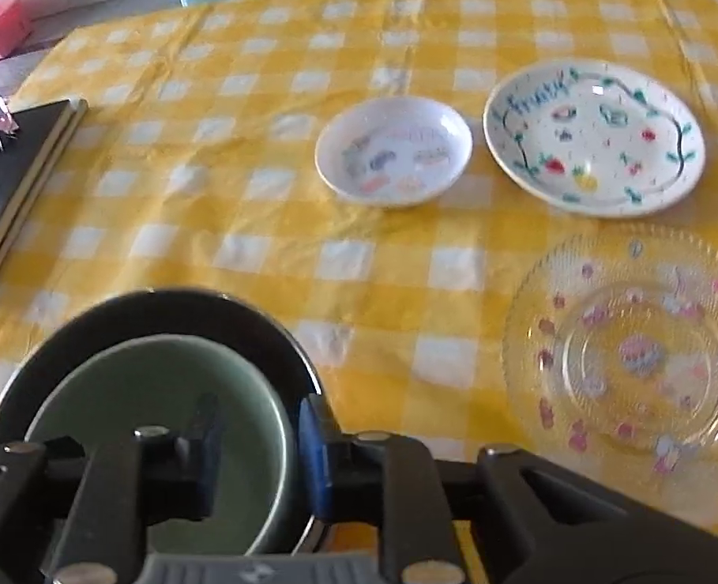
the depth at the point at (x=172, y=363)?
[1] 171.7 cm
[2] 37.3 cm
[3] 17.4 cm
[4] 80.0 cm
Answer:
3
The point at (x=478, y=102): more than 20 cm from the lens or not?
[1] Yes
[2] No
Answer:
1
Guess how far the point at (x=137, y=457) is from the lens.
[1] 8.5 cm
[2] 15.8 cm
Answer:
1
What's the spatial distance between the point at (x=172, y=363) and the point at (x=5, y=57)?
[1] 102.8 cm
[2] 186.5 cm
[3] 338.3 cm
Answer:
2
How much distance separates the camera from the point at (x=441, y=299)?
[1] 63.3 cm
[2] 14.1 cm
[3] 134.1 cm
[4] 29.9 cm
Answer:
4
